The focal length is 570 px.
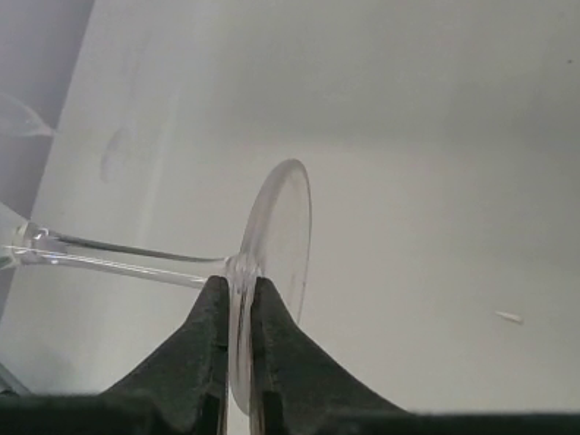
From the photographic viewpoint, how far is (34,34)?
2.577 ft

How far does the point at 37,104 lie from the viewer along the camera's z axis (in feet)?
2.605

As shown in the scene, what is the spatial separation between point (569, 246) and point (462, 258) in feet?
0.154

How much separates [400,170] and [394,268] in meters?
0.054

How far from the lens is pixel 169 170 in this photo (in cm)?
49.5

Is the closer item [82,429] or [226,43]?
[82,429]

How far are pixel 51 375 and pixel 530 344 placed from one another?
1.564 ft

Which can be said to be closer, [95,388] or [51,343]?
[95,388]

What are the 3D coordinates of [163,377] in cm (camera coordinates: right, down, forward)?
(-1.9, 2.4, 8.3)

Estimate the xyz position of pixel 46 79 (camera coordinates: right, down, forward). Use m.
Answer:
(-0.352, -0.199, 0.800)

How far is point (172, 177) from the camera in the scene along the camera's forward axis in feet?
1.597

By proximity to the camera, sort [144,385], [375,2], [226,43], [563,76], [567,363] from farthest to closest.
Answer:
1. [226,43]
2. [375,2]
3. [563,76]
4. [567,363]
5. [144,385]

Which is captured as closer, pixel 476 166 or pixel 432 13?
pixel 476 166

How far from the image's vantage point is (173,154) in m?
0.496

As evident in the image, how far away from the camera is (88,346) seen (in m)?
0.516

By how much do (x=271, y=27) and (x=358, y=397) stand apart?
40.1 cm

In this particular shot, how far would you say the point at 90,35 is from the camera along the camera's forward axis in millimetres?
750

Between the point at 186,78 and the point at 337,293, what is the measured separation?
0.938 feet

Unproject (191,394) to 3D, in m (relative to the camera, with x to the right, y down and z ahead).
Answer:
(-0.013, 0.024, 0.076)

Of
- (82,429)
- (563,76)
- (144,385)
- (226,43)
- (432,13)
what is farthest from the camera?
(226,43)

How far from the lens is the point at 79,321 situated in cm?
54.2

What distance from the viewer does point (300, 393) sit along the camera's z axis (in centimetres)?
7.8

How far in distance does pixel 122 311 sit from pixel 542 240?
355mm
